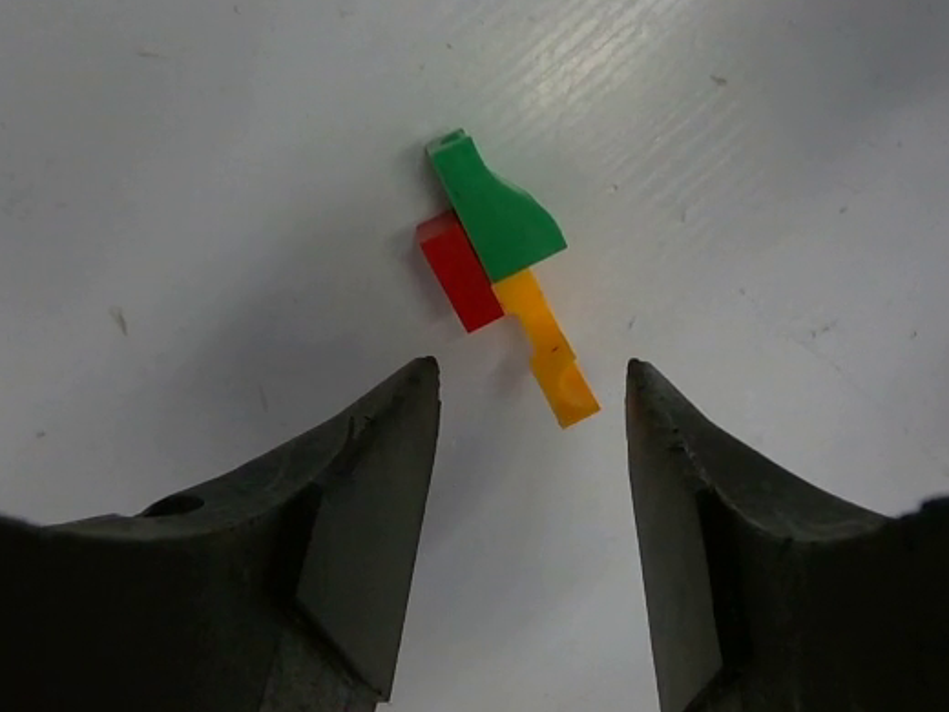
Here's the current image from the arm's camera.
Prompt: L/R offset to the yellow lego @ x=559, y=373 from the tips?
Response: 6 mm right

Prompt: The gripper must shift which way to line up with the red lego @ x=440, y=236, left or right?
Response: Left

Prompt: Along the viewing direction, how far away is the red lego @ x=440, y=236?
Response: About 156 mm

